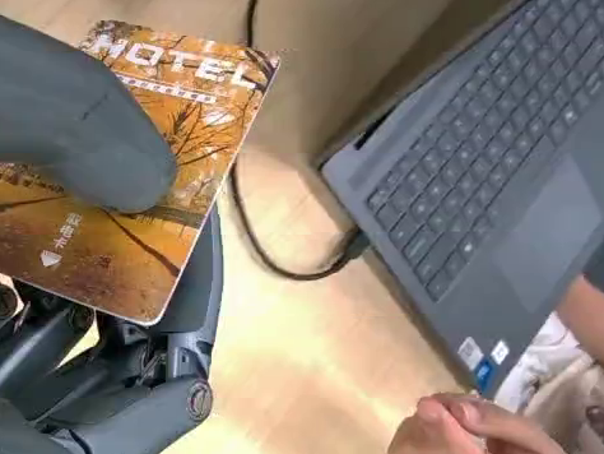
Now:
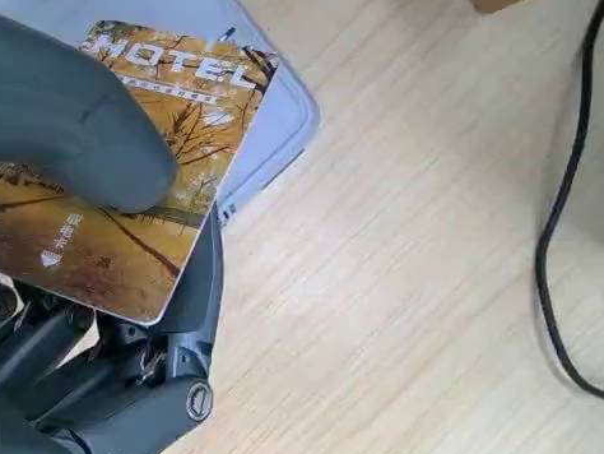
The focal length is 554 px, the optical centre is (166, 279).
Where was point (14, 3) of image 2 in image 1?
out of view
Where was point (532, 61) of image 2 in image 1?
[209, 20]
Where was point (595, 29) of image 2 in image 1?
out of view
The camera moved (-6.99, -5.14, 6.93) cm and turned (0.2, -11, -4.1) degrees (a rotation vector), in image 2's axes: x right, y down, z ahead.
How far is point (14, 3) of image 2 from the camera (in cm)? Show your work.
Match in image 1: out of view, so can't triangulate
Depth ≈ 18.3 cm
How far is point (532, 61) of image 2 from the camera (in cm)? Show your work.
Match in image 1: (209, 20)
Lens distortion: small
With the camera's turn undone = (209, 20) rotated by (-0.2, 11, 4.1) degrees = (338, 20)
Shift in x = 338 − 532 = -194 px
Pixels from centre = 338 − 166 = 172 px
Depth = (focal length × move right − pixels from centre × move ahead) ÷ shift = (554 × (-6.99) − 172 × 6.93) ÷ (-194) = (-3872.46 − 1191.96) ÷ (-194) = -5064.42 ÷ (-194) = 26.1 cm
